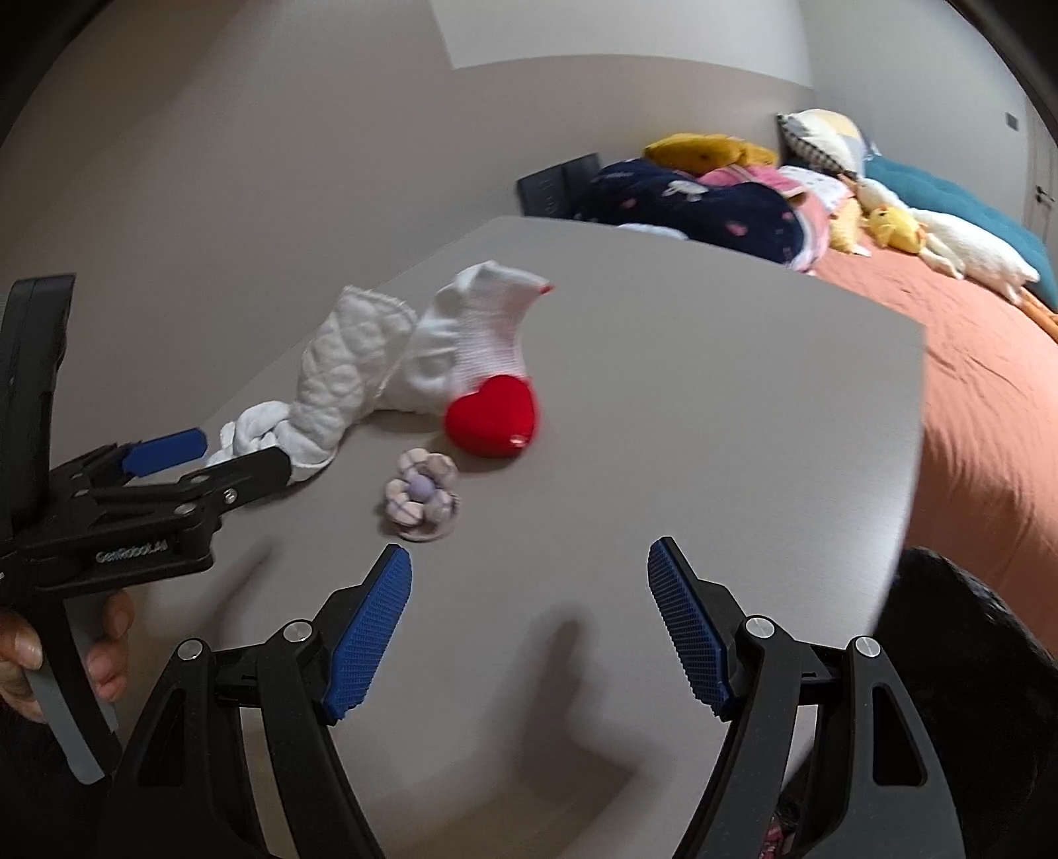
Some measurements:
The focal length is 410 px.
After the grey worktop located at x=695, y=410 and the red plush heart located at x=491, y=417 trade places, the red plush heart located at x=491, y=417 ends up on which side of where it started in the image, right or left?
right

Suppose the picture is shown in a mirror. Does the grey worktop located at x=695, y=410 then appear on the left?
yes

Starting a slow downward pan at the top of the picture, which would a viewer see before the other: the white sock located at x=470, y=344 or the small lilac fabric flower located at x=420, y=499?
the white sock

